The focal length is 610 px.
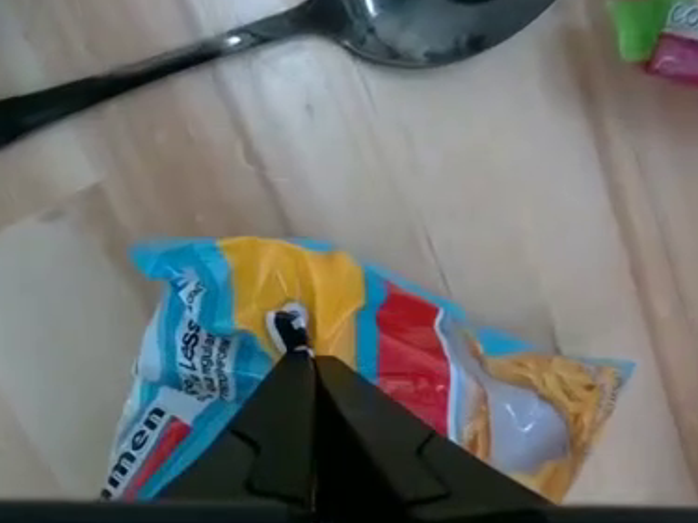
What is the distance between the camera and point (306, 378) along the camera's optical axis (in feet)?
0.297

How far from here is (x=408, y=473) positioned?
0.064m

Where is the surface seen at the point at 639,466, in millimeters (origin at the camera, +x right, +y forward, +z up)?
(81, 183, -58)

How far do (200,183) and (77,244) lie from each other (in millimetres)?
32

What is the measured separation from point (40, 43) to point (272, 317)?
78 mm

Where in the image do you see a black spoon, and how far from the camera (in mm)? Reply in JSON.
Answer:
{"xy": [183, 60], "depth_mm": 131}

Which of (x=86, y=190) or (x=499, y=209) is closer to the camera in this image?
(x=86, y=190)

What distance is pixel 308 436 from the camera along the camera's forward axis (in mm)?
72

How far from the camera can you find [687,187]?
0.561 feet

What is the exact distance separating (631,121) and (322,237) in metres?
0.083

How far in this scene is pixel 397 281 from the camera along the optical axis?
152 millimetres

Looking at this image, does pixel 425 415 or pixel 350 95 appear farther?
pixel 350 95

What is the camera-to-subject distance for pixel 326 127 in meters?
0.143

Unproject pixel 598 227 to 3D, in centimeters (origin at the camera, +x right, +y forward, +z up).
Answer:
(6.3, 16.6, 0.8)

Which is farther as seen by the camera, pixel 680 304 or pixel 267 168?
pixel 680 304

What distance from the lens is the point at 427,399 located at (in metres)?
0.121

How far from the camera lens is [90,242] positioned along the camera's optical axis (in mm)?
133

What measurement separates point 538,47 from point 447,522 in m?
0.131
